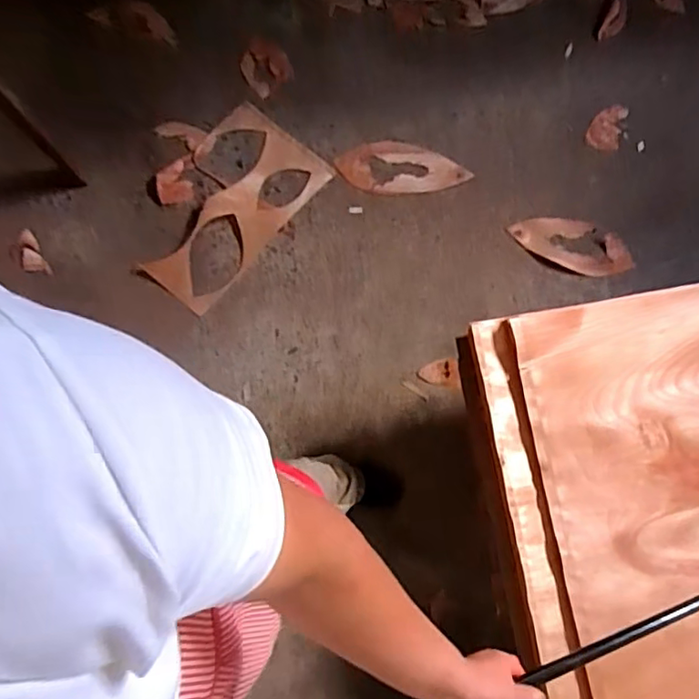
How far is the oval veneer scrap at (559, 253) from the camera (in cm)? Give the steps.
Opposite edges: (519, 221), (627, 270)
Physical span ≈ 31.3 cm
Span in the image = sqrt((627 - 519)^2 + (270 - 221)^2) = 119 px
Focal length ≈ 590 px
Depth = focal length * physical span / span in the image = 590 * 31.3 / 119 = 155.2 cm
